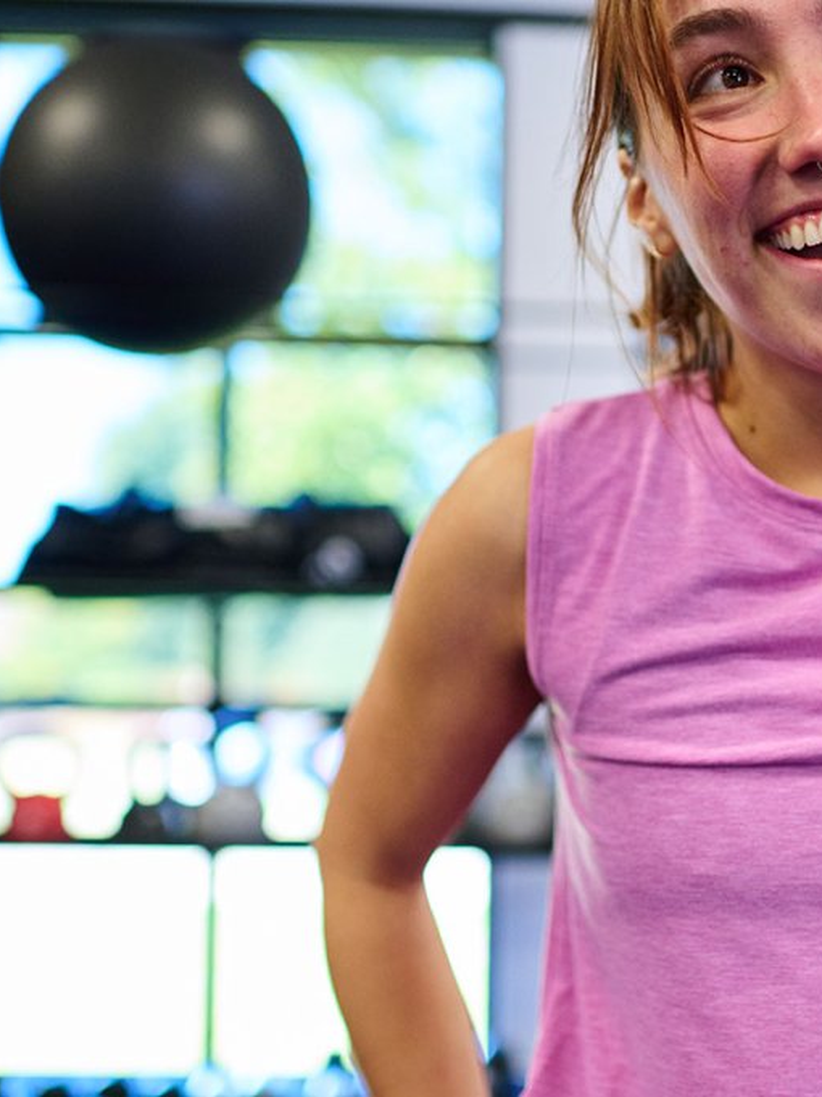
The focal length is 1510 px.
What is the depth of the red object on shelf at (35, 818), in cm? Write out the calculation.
Edge pixels: (1, 837), (70, 837)
Actual size ≈ 14.8 cm
Size in the image = 70 - 1 = 69 px
Distance = focal length · actual size / size in the image = 1510 · 14.8 / 69 = 323.9 cm
